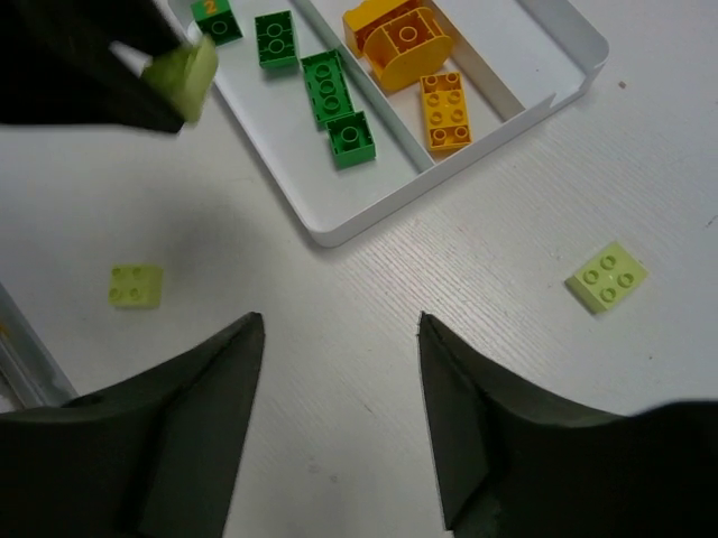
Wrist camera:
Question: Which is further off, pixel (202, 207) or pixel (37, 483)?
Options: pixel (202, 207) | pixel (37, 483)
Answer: pixel (202, 207)

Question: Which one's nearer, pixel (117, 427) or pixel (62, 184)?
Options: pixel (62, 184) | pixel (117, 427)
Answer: pixel (117, 427)

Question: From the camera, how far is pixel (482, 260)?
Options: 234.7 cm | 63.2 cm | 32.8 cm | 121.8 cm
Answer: 32.8 cm

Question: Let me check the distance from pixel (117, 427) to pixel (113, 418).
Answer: 0.3 cm

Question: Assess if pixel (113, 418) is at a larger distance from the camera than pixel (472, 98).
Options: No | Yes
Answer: No

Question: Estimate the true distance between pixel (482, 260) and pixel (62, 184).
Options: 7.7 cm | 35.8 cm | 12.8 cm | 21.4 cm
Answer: 35.8 cm

